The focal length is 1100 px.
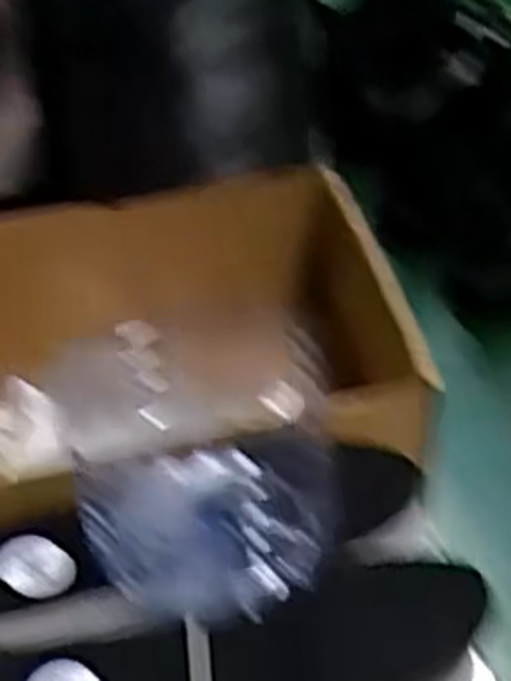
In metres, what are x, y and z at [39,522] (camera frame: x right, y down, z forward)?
(-0.093, 0.079, 0.483)

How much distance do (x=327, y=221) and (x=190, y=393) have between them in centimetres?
16.7

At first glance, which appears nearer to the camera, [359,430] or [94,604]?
[94,604]

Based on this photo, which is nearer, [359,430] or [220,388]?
[359,430]

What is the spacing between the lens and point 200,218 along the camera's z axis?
0.664 metres

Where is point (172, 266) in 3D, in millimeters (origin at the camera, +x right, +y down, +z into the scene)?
(-49, -44, 664)

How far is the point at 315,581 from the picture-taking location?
457 mm

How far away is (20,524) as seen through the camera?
0.484m

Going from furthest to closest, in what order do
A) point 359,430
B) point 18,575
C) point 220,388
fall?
point 220,388 → point 359,430 → point 18,575

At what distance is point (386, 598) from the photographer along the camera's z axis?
17.58 inches

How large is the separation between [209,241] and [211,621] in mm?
285

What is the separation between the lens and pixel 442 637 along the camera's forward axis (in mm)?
429

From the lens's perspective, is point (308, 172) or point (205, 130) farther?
point (205, 130)

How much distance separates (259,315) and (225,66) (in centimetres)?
15.8

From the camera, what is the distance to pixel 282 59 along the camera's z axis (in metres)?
0.695

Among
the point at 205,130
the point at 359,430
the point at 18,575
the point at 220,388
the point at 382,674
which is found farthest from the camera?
the point at 205,130

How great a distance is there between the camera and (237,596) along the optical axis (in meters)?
0.439

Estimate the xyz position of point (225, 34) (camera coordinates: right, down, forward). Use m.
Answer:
(-0.017, -0.179, 0.658)

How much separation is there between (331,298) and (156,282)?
10.6cm

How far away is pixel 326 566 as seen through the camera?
1.510 ft

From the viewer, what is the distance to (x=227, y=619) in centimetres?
44.2

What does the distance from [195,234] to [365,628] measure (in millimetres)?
306
